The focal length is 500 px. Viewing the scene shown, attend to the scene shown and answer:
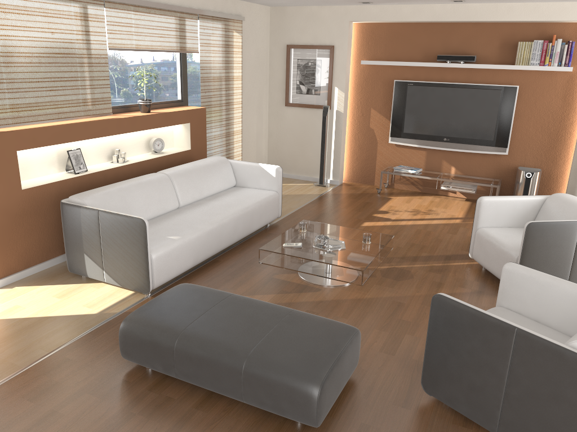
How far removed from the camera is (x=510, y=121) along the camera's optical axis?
644 cm

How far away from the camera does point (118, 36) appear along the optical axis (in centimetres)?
477

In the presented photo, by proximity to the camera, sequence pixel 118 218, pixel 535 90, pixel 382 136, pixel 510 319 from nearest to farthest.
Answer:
pixel 510 319 → pixel 118 218 → pixel 535 90 → pixel 382 136

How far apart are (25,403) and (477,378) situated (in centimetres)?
237

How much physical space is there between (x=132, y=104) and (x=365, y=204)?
3.11 metres

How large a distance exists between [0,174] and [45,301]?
1.03 meters

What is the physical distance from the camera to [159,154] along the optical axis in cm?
560

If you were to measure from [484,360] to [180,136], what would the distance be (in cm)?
450

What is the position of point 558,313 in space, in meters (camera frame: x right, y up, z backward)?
(1.53, -0.55, -2.84)

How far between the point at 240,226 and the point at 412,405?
8.54 feet

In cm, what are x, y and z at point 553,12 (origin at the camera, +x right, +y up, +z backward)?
(307, 237, -579)

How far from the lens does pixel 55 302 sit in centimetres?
376

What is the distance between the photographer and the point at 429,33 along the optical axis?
21.9 ft

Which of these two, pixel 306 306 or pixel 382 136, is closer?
pixel 306 306

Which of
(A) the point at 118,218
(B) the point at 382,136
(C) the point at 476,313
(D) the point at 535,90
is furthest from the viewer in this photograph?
(B) the point at 382,136

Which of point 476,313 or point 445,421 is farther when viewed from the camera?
point 445,421

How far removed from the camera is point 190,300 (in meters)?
3.12

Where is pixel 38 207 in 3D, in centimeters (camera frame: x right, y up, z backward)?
(-210, 7, -418)

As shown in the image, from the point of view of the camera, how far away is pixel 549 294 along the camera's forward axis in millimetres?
2859

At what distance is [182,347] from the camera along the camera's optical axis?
2.72m

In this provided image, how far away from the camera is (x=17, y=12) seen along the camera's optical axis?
384cm

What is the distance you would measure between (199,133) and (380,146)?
276cm

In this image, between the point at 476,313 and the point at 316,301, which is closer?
the point at 476,313
